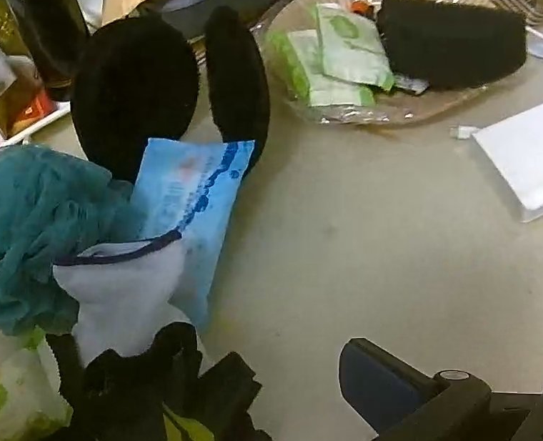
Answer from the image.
How far away does point (367, 389) sit from the point where this was shot? I need it in millimeters.
118 mm.

Could you work out the distance between point (455, 67) and point (32, 160)? I need it in millimeters.
313 mm.

In this picture, how far from the camera is point (455, 67)? I need it in millimeters.
390 mm.

Is point (251, 103) at a shallower depth than point (315, 342)? (yes/no)
No.

Guess how far point (32, 160) is from the lens. I need it in millimeters.
281 mm.

Which is nearer to us in this shot, point (228, 202) or point (65, 48)?
Point (228, 202).

What is the true 3D distance from point (251, 103) to point (228, 202)? I need it in millimeters.
70 mm.

